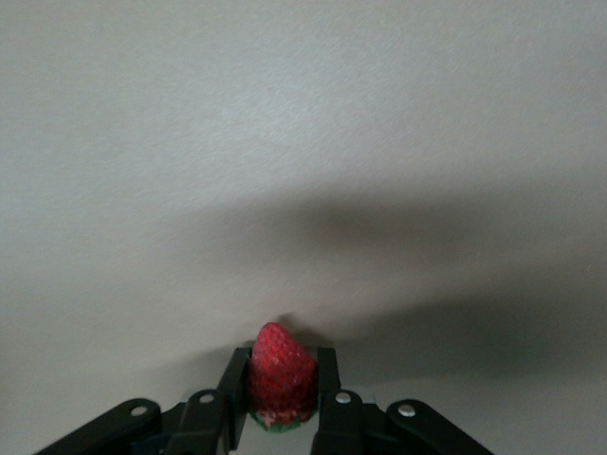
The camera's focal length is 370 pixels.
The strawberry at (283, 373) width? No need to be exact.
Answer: 1 in
